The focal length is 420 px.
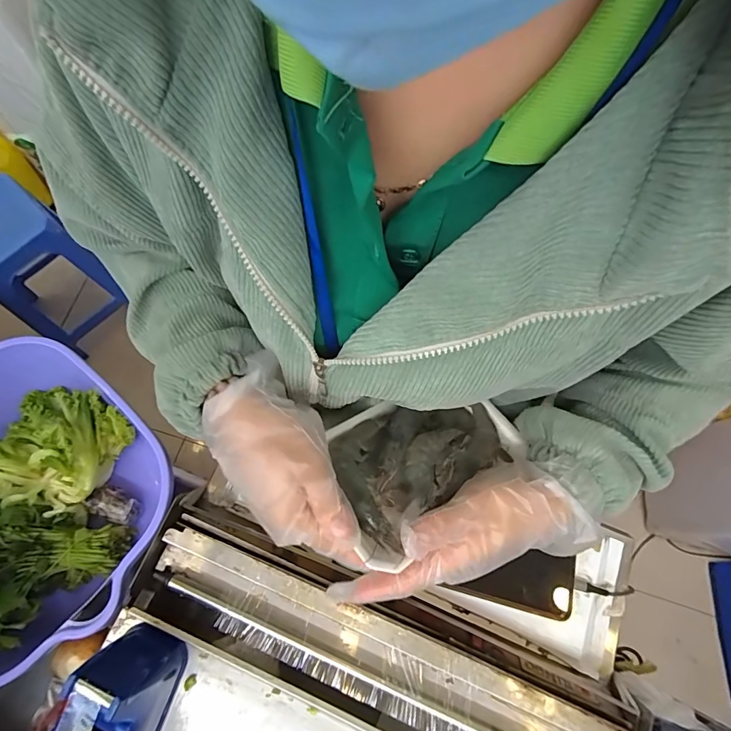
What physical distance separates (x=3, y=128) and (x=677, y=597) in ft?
8.129

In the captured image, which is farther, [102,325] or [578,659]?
[102,325]

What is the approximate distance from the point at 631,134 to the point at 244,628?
16.91 inches

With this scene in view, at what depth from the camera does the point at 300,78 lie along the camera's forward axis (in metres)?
0.170

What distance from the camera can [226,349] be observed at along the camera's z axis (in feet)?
0.972

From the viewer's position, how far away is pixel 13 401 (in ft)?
1.713

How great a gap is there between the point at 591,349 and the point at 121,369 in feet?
4.714

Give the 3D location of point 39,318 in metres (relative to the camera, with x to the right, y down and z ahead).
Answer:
(-0.995, -0.133, 1.228)

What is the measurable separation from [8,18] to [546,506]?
1.050m

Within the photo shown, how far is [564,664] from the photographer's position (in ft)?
1.327

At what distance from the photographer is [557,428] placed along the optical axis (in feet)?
1.045

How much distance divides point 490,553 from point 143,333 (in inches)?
12.47

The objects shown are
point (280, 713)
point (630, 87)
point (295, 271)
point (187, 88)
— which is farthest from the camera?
point (280, 713)

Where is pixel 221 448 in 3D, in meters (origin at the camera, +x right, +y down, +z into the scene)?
(-0.099, 0.059, 0.275)

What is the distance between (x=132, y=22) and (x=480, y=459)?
33.7 cm

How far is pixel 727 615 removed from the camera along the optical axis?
3.958 feet

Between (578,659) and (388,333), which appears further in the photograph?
(578,659)

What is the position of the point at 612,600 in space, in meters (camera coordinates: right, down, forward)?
(0.258, 0.251, 0.435)

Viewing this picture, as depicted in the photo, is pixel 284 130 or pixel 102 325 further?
pixel 102 325

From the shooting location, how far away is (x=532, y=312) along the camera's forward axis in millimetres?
228

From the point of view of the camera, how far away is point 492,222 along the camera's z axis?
20.2 centimetres

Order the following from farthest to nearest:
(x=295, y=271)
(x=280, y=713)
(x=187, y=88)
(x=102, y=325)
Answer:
(x=102, y=325), (x=280, y=713), (x=295, y=271), (x=187, y=88)

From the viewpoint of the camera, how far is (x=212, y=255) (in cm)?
31.4
